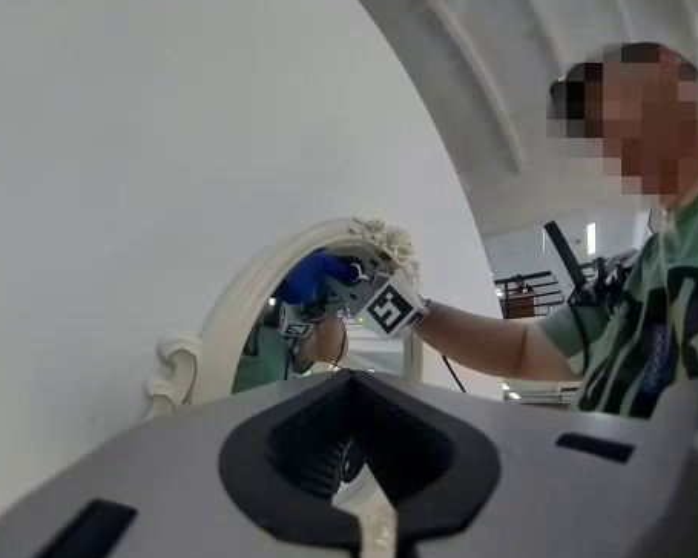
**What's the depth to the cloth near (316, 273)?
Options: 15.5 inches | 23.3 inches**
15.5 inches

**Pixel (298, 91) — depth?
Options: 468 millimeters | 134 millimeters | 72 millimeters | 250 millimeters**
468 millimeters

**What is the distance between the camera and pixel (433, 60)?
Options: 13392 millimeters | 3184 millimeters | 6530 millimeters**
3184 millimeters

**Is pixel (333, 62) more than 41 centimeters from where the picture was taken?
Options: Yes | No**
Yes

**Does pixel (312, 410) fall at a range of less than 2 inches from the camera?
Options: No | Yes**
No

